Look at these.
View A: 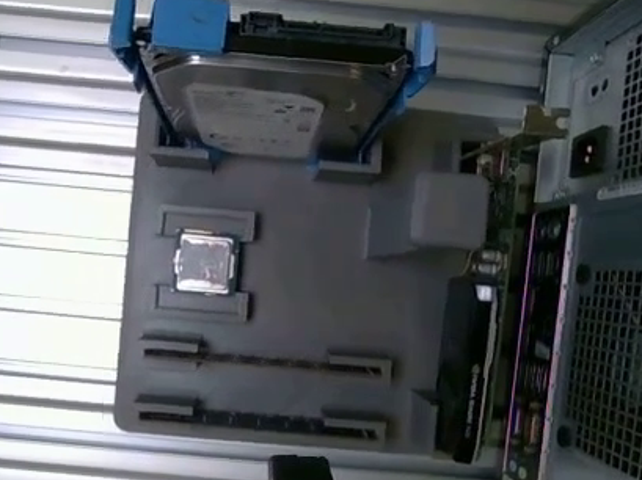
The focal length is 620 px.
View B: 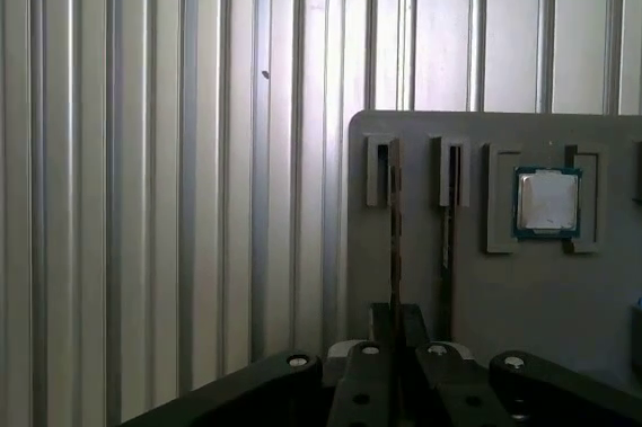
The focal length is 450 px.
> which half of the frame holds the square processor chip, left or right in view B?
right
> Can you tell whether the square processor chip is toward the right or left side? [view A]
left
